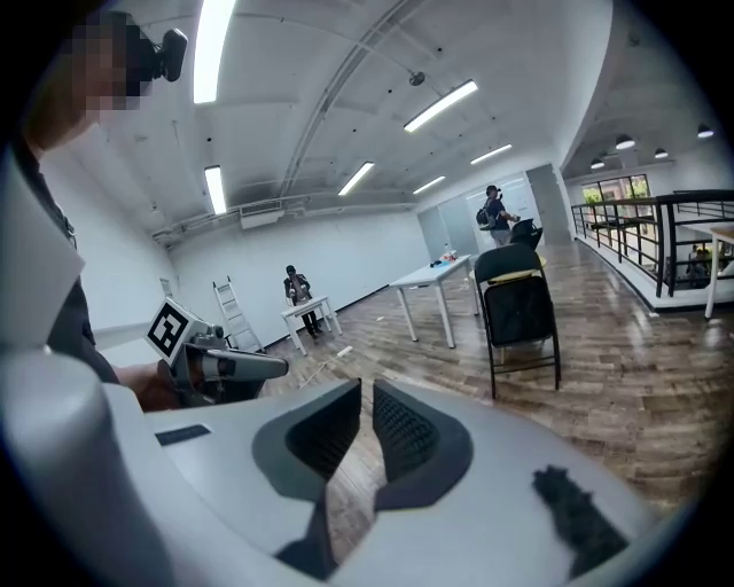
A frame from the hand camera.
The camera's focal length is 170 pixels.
Farther one, the spot at [399, 162] or the spot at [246, 243]?
the spot at [399, 162]
Checking: how far is the spot at [236, 346] from my camera right now? Use metres.
3.19 meters
Depth estimate for the spot at [369, 165], please. Use metres.
2.83 meters
camera to the spot at [455, 157] distance pls
Use metres.
4.55 meters
Assess if the spot at [419, 227] is at a larger distance from the camera than the spot at [262, 266]. Reply YES or NO.
YES
